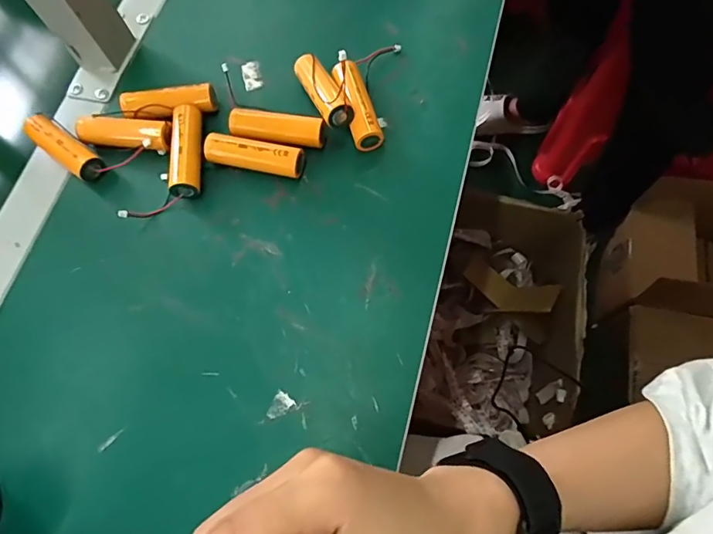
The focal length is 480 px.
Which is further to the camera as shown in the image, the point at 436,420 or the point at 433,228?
the point at 436,420

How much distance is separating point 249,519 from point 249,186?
0.254 metres

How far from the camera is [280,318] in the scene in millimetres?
324

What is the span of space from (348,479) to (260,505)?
31 millimetres

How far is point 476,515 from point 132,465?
0.215m

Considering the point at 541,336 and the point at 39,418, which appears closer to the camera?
the point at 39,418

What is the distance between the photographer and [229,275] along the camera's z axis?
340 millimetres

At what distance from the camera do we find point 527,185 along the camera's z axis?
3.813 feet

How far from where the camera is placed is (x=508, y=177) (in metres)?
1.175

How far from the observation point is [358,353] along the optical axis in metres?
0.313

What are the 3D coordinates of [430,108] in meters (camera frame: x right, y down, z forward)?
(0.059, -0.126, 0.378)

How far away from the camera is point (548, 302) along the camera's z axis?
73.3 centimetres

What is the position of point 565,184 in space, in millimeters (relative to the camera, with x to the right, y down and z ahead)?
(481, -189, 1096)

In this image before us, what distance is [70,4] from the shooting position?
0.350 m

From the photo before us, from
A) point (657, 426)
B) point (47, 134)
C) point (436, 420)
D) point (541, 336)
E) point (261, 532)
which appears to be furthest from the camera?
point (541, 336)

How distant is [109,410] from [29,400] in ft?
0.182

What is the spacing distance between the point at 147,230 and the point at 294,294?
0.127 m

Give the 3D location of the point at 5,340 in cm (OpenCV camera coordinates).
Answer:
(-24.2, 5.1, 32.9)

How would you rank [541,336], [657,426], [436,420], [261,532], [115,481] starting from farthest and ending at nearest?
[541,336] > [436,420] > [115,481] > [657,426] > [261,532]

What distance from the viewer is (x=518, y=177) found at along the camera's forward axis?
1.166 meters

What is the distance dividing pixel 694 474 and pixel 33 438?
15.49 inches

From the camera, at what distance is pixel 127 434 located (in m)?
0.305

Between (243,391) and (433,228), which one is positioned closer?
(243,391)
